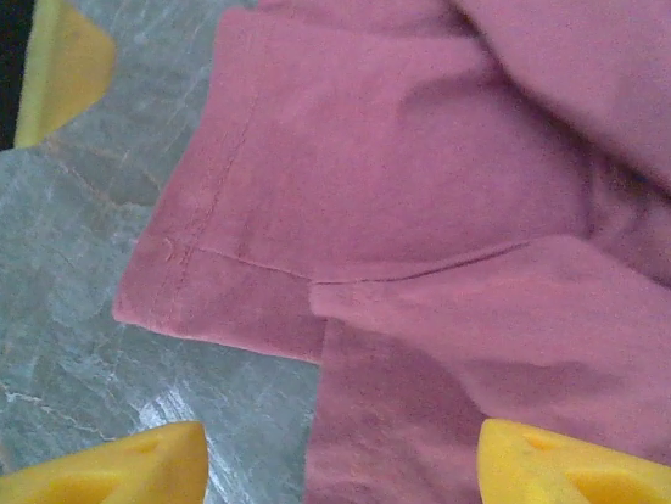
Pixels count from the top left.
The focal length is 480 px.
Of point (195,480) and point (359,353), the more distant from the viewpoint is point (359,353).
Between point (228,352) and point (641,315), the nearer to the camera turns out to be point (641,315).
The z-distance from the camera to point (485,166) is 154 mm.
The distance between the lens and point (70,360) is 164 mm.
